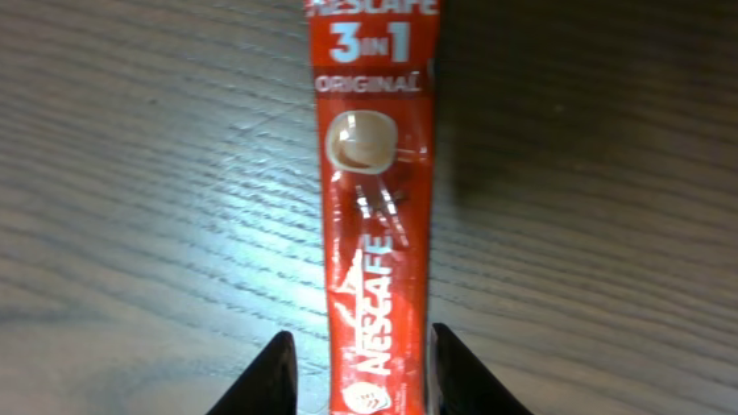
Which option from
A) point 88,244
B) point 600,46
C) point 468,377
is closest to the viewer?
point 468,377

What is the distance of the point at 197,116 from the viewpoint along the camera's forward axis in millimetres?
117

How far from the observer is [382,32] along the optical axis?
3.69 inches

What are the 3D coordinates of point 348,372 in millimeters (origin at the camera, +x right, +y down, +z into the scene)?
(-5, 44, 114)

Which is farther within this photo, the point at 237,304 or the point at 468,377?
the point at 237,304

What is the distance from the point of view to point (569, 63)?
0.350 feet

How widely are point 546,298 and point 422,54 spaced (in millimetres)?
81

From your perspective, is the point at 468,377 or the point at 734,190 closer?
the point at 468,377

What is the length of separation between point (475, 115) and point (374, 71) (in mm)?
32

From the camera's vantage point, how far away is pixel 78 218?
13.0 cm

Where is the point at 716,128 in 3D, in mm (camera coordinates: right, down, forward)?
(87, -20, 110)

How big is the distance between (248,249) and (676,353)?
0.443ft

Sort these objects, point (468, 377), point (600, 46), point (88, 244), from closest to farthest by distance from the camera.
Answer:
point (468, 377) < point (600, 46) < point (88, 244)

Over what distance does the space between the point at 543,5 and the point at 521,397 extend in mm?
118

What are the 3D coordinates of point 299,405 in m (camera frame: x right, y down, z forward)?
(-0.025, 0.070, 0.151)

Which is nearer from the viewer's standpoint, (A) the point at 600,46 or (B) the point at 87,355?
(A) the point at 600,46

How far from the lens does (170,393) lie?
0.504ft

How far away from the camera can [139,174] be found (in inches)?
4.88

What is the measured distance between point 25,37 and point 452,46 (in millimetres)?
114

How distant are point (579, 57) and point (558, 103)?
0.01m

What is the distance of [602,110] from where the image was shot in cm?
11.0

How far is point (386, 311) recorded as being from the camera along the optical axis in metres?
0.11

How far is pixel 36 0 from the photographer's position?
10.8cm
